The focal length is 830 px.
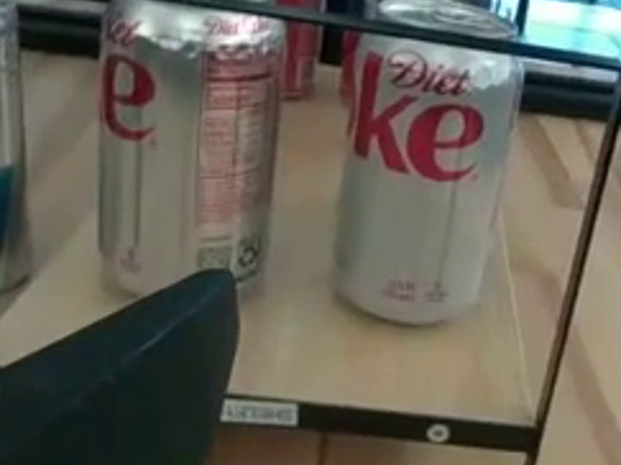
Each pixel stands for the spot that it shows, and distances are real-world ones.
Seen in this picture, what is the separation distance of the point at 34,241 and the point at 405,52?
23.8 centimetres

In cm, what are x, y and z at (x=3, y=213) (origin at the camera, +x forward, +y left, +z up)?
(40.9, 13.4, 1.0)

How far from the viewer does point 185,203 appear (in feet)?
1.055

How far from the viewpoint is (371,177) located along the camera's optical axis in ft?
1.057

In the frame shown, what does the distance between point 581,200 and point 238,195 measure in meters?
0.375

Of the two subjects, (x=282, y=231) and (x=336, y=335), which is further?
(x=282, y=231)

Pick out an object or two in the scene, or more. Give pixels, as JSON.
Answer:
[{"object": "bar", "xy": [560, 228]}]

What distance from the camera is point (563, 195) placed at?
623 millimetres

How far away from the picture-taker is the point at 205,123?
1.005 ft

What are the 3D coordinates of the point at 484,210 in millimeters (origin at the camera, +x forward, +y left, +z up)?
(324, -69, 9)

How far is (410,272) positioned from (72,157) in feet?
0.924

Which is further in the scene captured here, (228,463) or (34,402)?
(228,463)

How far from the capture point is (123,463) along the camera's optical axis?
87mm

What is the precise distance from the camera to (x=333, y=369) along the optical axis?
31.8 cm

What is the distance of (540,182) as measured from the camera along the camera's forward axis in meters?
0.648

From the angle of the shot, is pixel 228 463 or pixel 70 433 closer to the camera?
pixel 70 433

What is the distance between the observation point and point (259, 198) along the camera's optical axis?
1.111 feet

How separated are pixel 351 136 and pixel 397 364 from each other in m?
0.089
